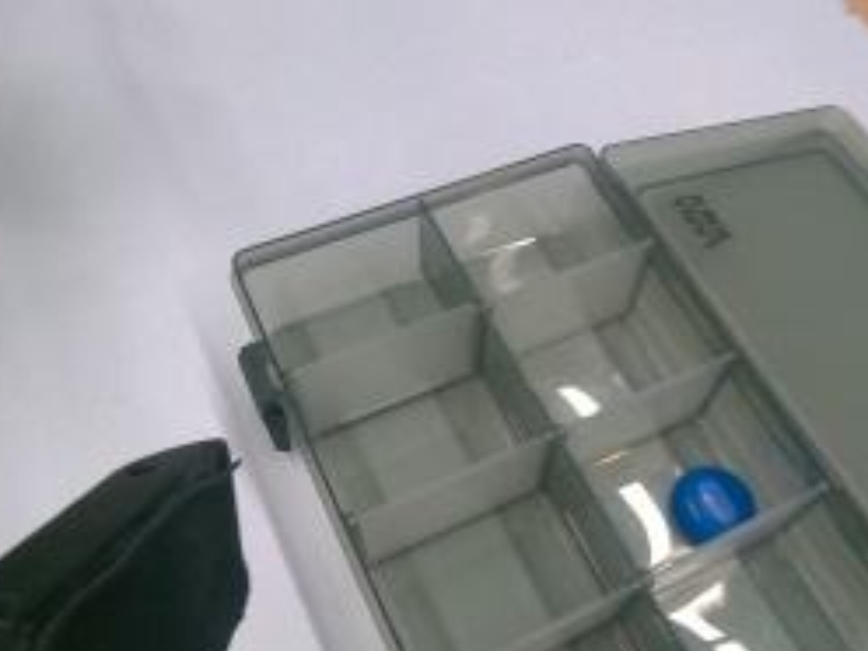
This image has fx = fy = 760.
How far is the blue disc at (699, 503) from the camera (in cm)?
26.0
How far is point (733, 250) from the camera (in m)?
0.294
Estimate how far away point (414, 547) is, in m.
0.241
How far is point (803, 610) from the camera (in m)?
0.243
